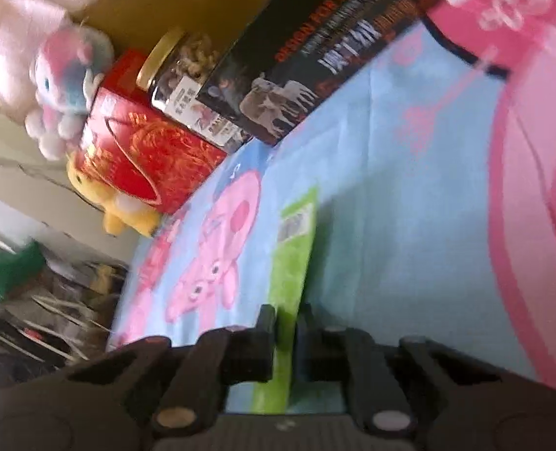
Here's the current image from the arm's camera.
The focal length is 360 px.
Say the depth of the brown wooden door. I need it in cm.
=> no brown wooden door in this image
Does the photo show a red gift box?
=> yes
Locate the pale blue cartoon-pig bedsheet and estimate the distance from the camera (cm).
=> (x=415, y=231), 13.2 cm
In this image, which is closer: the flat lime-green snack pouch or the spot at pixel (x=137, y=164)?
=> flat lime-green snack pouch
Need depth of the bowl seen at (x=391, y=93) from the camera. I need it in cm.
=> not in view
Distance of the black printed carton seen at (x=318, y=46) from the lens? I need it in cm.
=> 23.4
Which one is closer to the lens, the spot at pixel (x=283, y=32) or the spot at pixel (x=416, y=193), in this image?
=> spot at pixel (x=416, y=193)
